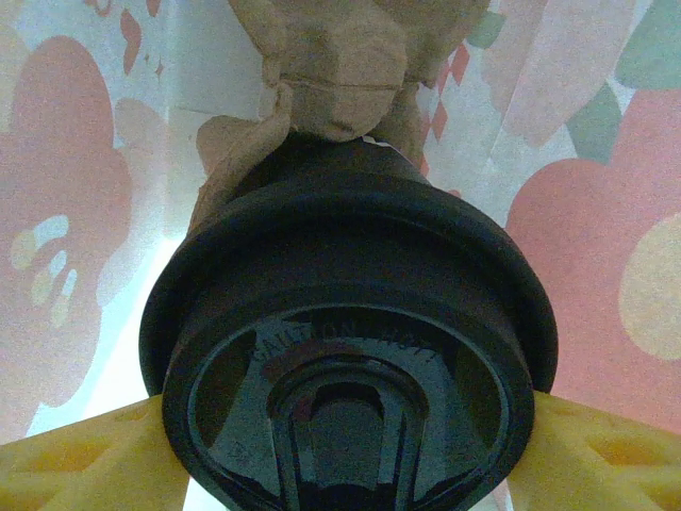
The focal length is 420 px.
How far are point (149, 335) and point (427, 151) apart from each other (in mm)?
142

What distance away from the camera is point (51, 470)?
68 millimetres

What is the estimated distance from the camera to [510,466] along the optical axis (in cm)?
8.4

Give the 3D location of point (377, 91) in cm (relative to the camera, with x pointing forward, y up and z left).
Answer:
(12.0, 4.8, -1.0)

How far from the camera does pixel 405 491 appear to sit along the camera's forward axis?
3.44 inches

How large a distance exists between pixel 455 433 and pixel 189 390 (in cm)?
5.1

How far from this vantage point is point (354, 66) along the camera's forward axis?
0.12 metres

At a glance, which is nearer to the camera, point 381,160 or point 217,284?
point 217,284

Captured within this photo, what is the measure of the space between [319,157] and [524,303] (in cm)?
6.5

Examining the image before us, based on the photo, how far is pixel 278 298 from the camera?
6.8cm

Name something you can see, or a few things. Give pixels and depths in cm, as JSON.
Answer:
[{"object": "takeout coffee", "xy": [351, 351], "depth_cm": 7.3}]

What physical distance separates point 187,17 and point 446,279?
145mm

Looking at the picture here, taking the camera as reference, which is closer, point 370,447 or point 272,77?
point 370,447

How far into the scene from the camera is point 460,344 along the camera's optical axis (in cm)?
7.3

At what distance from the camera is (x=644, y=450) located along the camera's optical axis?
0.07 meters

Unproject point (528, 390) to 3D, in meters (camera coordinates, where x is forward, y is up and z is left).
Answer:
(0.075, -0.024, -0.034)

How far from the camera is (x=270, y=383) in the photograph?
77 millimetres

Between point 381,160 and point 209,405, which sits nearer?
point 209,405
